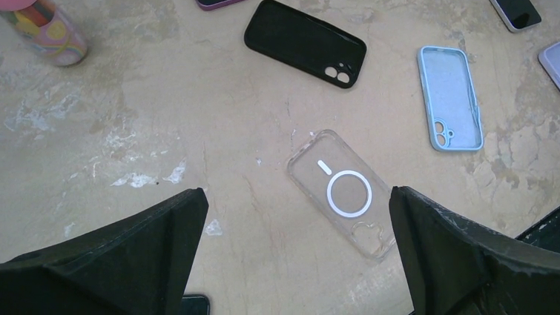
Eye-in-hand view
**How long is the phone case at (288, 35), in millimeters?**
around 153 millimeters

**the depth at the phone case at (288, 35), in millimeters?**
around 407 millimeters

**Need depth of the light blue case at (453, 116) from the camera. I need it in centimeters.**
around 43.2 centimeters

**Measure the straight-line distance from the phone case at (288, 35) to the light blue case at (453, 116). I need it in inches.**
around 9.7 inches

